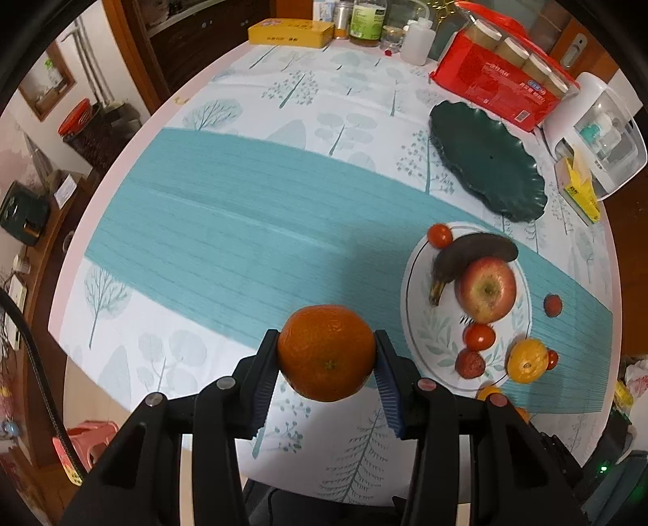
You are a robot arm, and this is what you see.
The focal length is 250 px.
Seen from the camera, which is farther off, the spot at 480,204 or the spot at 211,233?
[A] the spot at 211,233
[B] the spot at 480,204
[B] the spot at 480,204
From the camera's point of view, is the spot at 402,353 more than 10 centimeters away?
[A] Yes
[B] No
[A] Yes
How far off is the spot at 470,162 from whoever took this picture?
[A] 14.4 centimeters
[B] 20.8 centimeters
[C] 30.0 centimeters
[C] 30.0 centimeters
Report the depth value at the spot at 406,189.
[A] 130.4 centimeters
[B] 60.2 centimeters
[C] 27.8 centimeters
[C] 27.8 centimeters
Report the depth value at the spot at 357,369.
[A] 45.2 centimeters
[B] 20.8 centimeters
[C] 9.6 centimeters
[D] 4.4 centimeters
[C] 9.6 centimeters
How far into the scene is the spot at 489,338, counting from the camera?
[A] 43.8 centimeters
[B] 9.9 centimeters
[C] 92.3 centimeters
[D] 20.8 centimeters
[D] 20.8 centimeters
